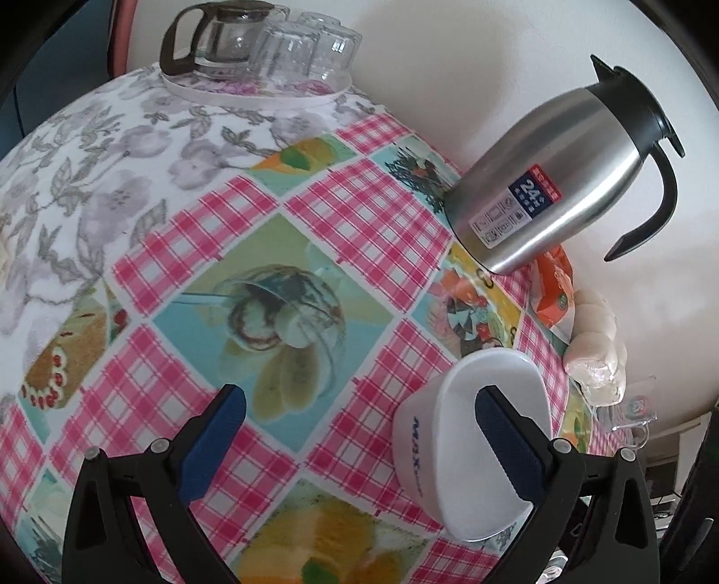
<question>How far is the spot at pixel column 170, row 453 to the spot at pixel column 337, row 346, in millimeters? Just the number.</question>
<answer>125</answer>
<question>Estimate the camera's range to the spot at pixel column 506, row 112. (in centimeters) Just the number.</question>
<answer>26.8</answer>
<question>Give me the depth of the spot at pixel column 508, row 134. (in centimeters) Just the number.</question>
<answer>19.9</answer>
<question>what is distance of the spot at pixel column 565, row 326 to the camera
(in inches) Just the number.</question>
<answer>11.0</answer>
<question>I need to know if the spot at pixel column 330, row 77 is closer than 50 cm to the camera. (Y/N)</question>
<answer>Y</answer>
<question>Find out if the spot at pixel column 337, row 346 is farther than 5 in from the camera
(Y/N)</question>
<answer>Y</answer>
